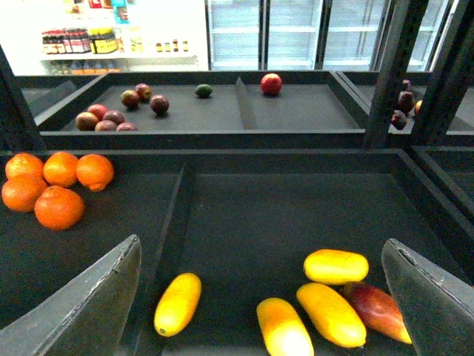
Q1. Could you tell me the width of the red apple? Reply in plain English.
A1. I'd estimate 0.3 ft.

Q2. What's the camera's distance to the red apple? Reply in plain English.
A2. It's about 4.5 ft away.

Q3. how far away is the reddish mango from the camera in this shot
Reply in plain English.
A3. The depth is 1.5 ft.

